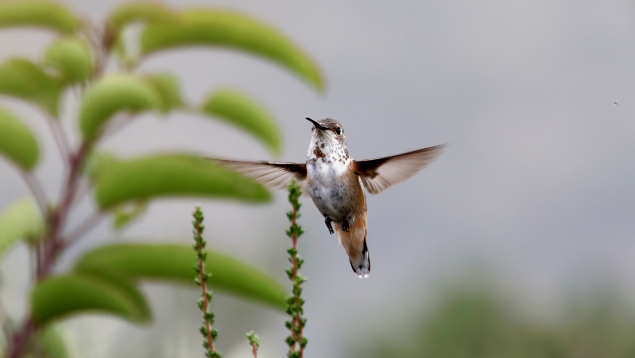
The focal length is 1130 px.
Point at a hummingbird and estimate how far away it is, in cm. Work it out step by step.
Location: (338, 183)
Opposite edges: (209, 159), (411, 176)
Size in the image = √((411 - 209)² + (176 - 159)²) = 203 px
Real size ≈ 9.5 cm
Distance from the camera = focal length · real size / size in the image = 1130 · 9.5 / 203 = 52.9 cm
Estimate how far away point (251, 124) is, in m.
0.625
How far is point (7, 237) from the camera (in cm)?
57.3
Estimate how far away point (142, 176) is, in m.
0.557
